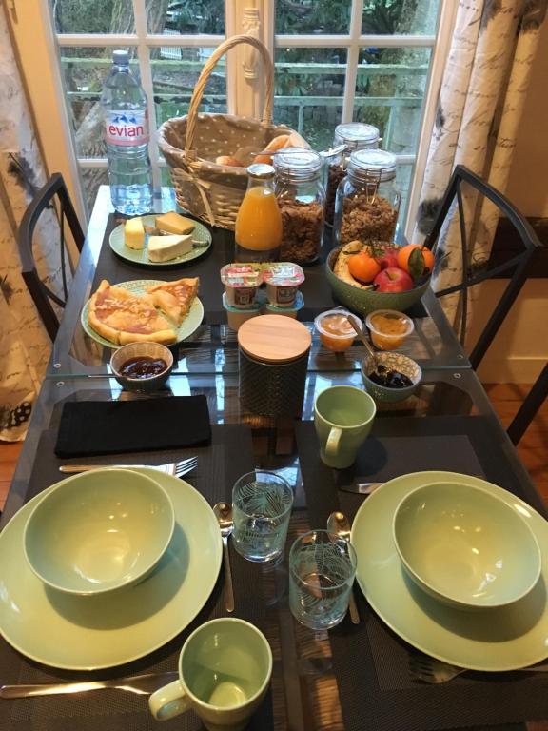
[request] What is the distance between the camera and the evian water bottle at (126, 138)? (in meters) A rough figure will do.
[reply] 1.56 metres
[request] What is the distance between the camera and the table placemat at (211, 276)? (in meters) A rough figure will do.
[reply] 1.47 metres
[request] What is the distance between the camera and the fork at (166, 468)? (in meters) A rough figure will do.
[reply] 1.12 metres
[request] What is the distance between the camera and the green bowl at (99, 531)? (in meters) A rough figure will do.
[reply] 1.03 metres
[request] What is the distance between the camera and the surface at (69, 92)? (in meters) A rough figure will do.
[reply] 1.83 metres
